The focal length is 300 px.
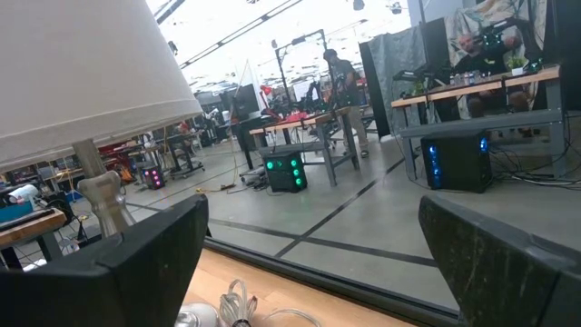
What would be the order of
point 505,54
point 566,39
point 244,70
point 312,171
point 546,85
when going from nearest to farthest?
point 546,85, point 505,54, point 566,39, point 312,171, point 244,70

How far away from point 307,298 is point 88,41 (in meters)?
0.381

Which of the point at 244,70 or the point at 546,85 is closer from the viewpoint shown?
the point at 546,85

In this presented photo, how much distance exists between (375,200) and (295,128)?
4.279 feet

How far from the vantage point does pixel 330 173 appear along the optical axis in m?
3.662

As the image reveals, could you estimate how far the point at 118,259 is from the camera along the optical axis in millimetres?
62

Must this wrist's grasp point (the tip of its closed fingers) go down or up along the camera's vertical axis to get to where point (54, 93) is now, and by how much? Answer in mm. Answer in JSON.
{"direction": "up", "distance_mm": 67}

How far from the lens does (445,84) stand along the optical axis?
2880 millimetres

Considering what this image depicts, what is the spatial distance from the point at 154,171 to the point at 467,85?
5306mm

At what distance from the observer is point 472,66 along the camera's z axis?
269.6 cm

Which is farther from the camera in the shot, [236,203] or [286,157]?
[236,203]

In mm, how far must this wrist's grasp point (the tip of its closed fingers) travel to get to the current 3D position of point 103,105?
193

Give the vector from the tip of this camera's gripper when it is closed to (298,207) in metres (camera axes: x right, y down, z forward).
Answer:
(0.090, 0.462, 3.130)

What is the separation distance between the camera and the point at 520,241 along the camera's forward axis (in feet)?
0.229

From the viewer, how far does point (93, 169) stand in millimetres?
308

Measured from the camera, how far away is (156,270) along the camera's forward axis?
0.242 feet

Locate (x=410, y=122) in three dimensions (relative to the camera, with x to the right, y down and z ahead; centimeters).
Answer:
(136.1, -46.2, 329.4)

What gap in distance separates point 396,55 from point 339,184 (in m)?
2.113

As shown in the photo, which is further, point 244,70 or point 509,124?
point 244,70

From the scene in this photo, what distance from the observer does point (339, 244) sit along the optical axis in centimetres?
223.6

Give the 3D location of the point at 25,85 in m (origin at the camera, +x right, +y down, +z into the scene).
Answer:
(-0.176, -0.052, 0.195)

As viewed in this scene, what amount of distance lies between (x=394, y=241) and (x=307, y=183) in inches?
77.99

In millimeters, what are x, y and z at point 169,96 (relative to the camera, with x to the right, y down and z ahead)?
(-108, -60, 265)

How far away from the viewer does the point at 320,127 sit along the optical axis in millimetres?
3547

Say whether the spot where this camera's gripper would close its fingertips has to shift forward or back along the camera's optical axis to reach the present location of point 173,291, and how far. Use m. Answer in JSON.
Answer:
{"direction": "back", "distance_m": 0.027}

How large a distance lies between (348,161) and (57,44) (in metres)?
4.451

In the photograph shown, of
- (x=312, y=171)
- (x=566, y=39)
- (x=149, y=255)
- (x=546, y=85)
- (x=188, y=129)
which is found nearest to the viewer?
(x=149, y=255)
